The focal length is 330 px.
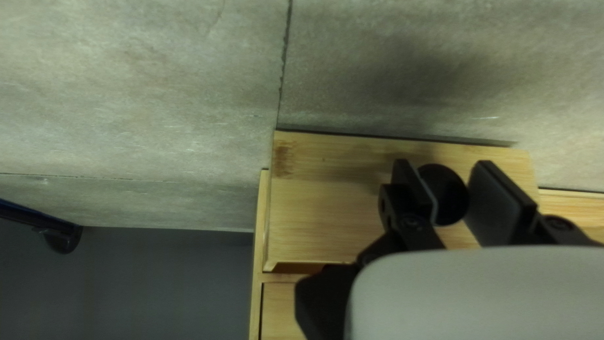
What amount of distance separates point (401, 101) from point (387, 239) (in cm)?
8.0

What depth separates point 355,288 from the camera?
0.252 ft

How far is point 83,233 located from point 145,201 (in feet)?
0.95

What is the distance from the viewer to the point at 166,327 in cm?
58.4

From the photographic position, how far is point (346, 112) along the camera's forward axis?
17.8 centimetres

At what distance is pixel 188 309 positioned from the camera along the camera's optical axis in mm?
593

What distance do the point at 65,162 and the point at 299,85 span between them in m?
0.22

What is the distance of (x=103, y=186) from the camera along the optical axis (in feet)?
1.08

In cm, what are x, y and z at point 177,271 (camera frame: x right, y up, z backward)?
(-22.2, -17.8, -60.0)

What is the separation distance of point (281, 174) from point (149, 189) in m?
0.22

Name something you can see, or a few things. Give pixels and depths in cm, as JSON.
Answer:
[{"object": "round knob", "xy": [448, 200], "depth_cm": 15.6}]

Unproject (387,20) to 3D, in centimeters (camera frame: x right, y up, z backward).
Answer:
(2.9, 5.2, -11.6)

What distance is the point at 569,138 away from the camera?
0.667ft

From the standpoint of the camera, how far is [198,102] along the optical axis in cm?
17.2

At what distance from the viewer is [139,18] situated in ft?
0.39

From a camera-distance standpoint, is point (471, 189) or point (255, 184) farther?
point (255, 184)

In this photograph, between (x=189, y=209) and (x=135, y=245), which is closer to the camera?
(x=189, y=209)

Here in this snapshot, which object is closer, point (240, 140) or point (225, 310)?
point (240, 140)
